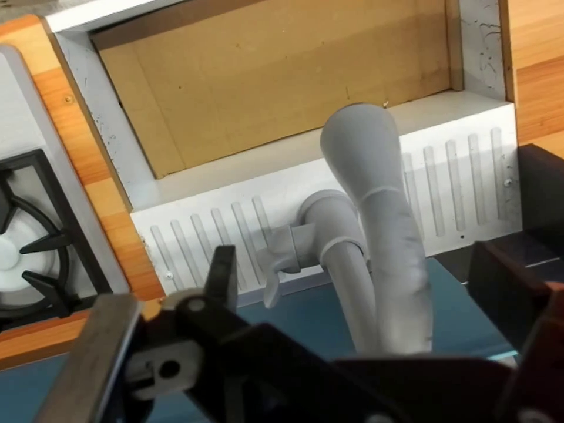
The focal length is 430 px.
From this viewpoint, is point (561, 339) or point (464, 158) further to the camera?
point (464, 158)

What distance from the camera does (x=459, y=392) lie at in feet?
0.28

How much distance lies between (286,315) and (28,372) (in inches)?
9.04

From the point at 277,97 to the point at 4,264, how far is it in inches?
11.32

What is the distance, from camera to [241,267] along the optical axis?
1.305ft

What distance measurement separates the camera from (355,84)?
437 mm

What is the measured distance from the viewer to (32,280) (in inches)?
14.05

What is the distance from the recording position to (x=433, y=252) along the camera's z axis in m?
0.39

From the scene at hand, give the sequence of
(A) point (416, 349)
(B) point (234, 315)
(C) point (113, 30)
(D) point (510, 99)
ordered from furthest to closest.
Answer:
(C) point (113, 30)
(D) point (510, 99)
(A) point (416, 349)
(B) point (234, 315)

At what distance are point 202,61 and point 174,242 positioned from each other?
0.583 feet

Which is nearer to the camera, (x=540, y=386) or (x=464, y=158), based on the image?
(x=540, y=386)

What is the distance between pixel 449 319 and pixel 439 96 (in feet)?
0.87

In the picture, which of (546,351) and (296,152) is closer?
(546,351)

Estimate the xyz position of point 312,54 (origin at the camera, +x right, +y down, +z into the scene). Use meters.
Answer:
(0.029, -0.153, 0.421)

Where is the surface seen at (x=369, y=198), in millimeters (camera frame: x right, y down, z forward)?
(34, -5, 169)

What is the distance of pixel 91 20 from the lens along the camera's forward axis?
0.33 meters

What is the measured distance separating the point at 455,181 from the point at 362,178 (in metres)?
0.23

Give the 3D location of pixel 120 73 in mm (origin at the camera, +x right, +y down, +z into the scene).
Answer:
(-156, -133, 418)

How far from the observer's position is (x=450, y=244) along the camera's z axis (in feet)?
1.28

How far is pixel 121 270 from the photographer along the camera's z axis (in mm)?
390

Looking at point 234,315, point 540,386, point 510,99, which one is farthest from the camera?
point 510,99

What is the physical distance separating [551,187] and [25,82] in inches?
15.85

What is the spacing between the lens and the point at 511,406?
0.07m
